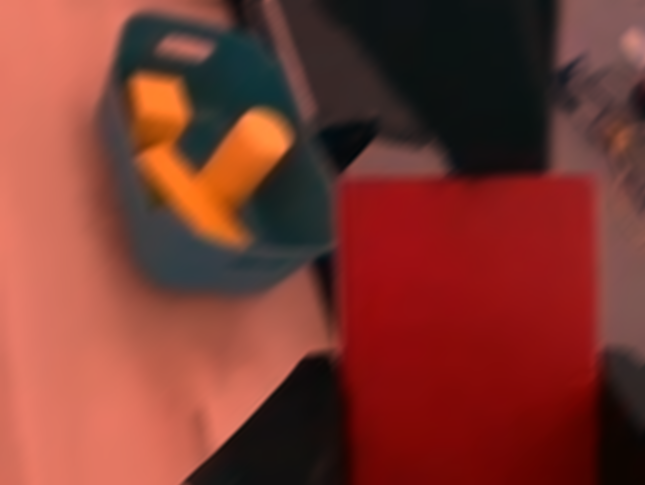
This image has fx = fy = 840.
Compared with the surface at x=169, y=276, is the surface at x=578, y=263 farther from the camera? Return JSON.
{"answer": false}
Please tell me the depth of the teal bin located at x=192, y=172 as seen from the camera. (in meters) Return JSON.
{"answer_m": 0.488}
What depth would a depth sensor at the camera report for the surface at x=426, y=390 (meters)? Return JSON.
{"answer_m": 0.096}
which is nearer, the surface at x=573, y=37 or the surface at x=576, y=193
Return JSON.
{"answer": "surface at x=576, y=193"}
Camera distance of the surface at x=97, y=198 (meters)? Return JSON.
{"answer_m": 0.446}
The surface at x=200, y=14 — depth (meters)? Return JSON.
{"answer_m": 0.595}
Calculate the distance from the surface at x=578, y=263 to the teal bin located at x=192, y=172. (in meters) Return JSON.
{"answer_m": 0.408}
